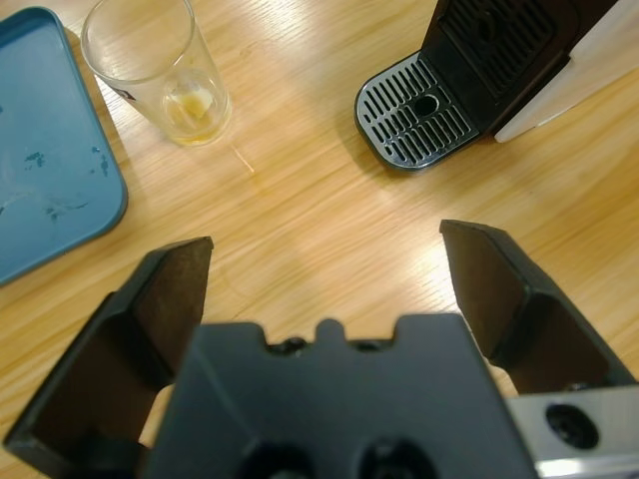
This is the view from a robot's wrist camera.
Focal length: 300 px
> Tell me the distance from the viewpoint to pixel (222, 107). I need it in m. Just the number.
0.231
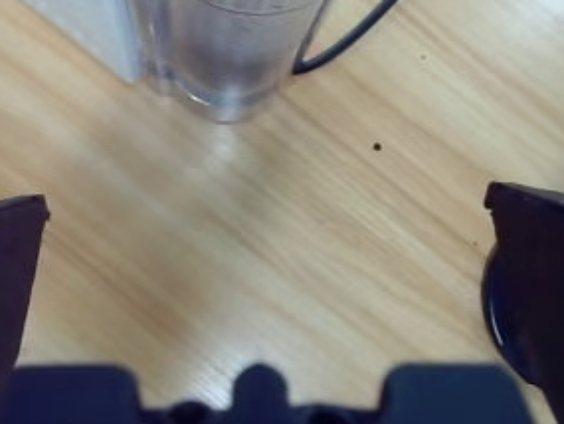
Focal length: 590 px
> Tell me the distance from the viewpoint to pixel (400, 230). I need it in m. Just the number.
0.352
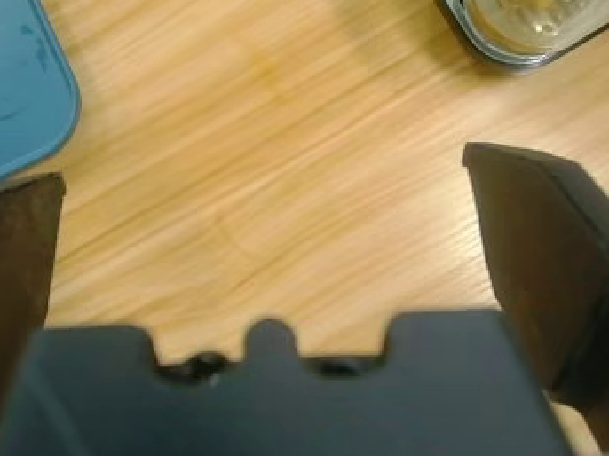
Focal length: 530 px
> Tell me the distance from the viewpoint to pixel (142, 57). I need it in m. Just the number.
0.282
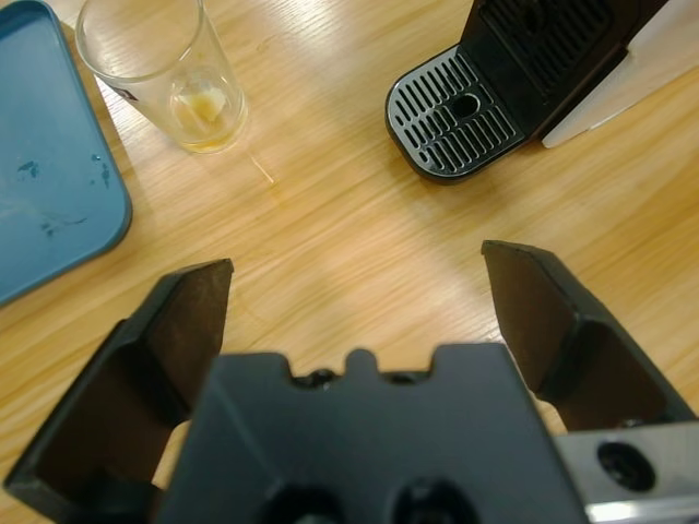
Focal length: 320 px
> Tell me the distance from the viewpoint to the coffee at (205, 109). I need it in m. Just the number.
0.201
